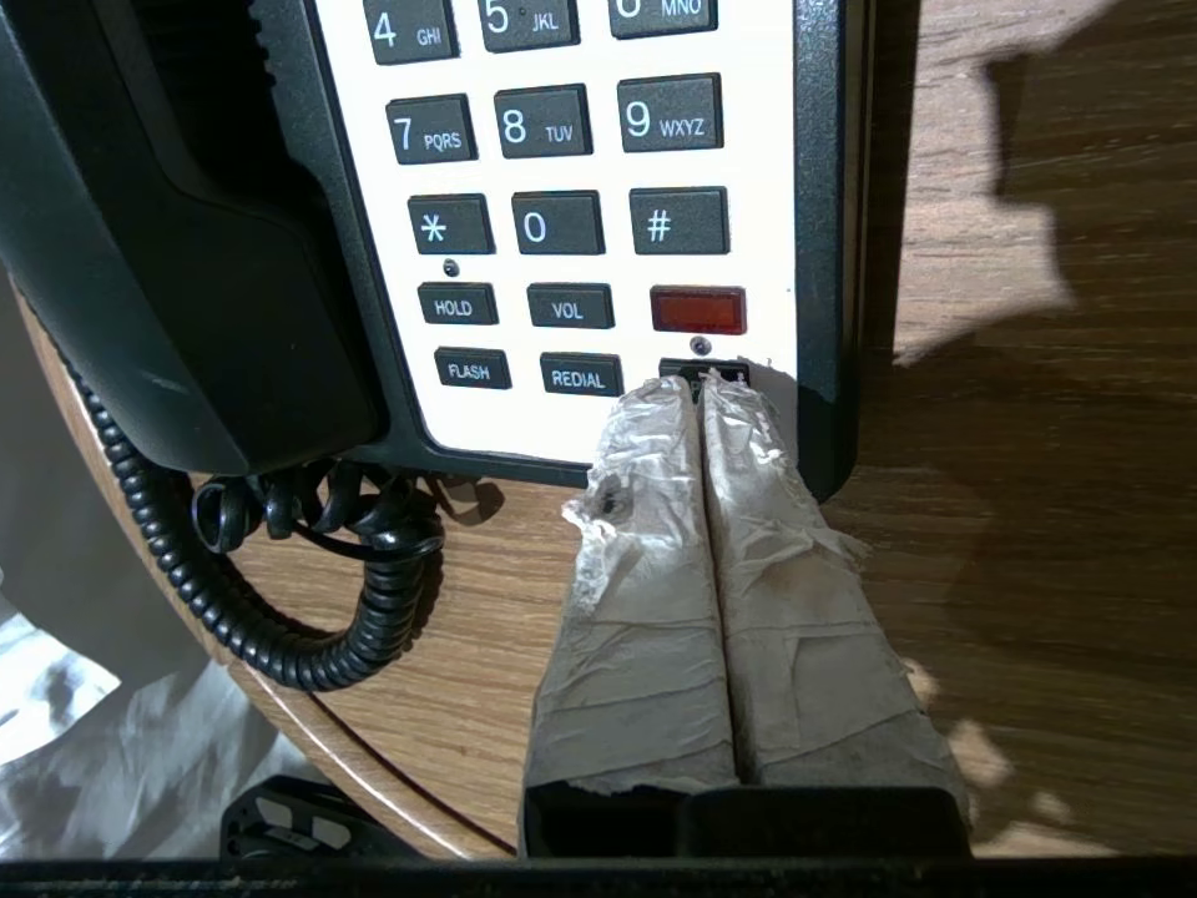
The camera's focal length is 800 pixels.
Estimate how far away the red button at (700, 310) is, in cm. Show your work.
Physical span ≈ 1.4 cm
Edges: (651, 309), (744, 311)
Apparent span = √((744 − 651)² + (311 − 309)²) = 93 px
Distance from the camera = focal length × physical span ÷ apparent span = 800 × 1.4 ÷ 93 = 12.0 cm
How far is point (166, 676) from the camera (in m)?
0.62
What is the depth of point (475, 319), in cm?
13.6
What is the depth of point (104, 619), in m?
0.56
